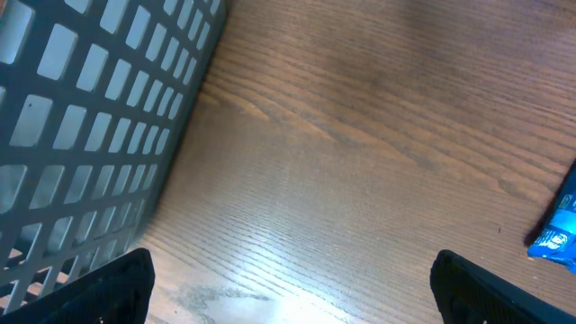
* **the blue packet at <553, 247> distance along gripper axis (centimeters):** 13.5
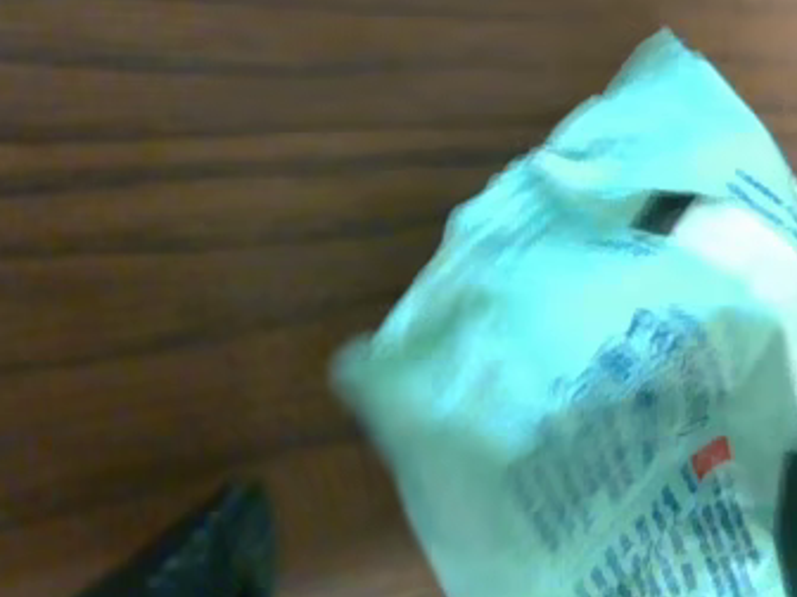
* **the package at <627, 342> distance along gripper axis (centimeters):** 0.5
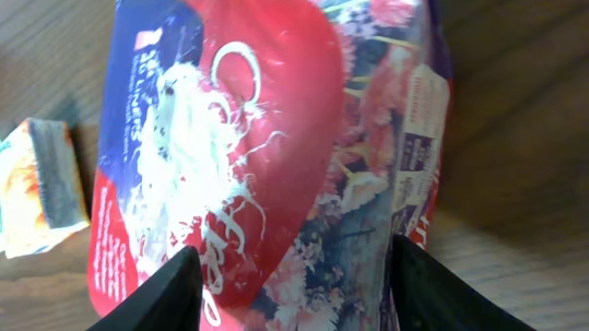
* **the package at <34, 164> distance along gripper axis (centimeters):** 10.5
